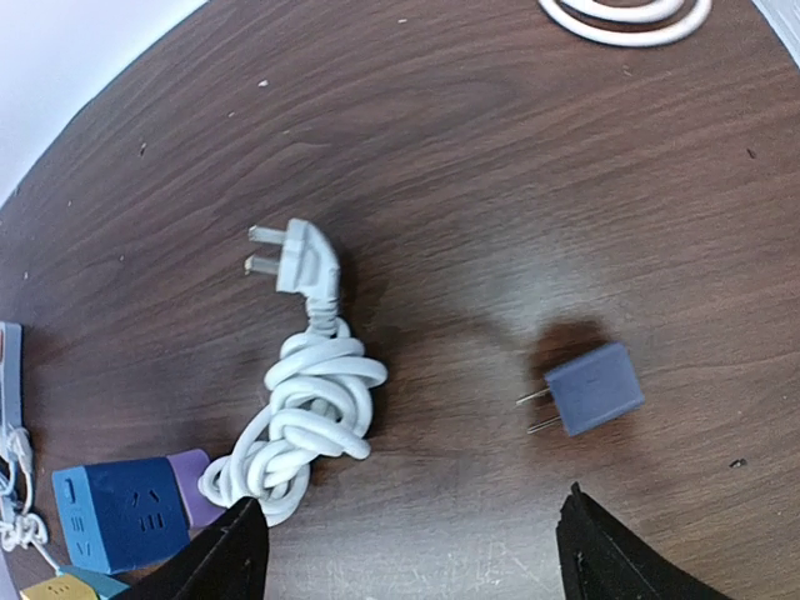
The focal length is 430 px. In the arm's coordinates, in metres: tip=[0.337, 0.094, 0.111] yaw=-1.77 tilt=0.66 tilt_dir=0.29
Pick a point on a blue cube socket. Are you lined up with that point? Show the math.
Blue cube socket: at (595, 388)
Going straight down, the gripper lands at: (488, 446)
Error right in the picture ≈ 0.048 m
Error up in the picture ≈ 0.027 m
Picture right, in the arm's axes = (cos(yaw), sin(yaw)) = (cos(-1.77), sin(-1.77)) = (-0.198, -0.980)
Picture up, in the arm's axes = (-sin(yaw), cos(yaw)) = (0.980, -0.198)
Move = error right × picture right + error up × picture up = 0.048 × (-0.198, -0.980) + 0.027 × (0.980, -0.198) = (0.017, -0.052) m
Goal = tip + move = (0.337, 0.094) + (0.017, -0.052) = (0.354, 0.042) m
Distance to move = √(0.017² + (-0.052)²) = 0.055 m
Lined up (within 0.02 m)? 0.055 ≥ 0.02, so no
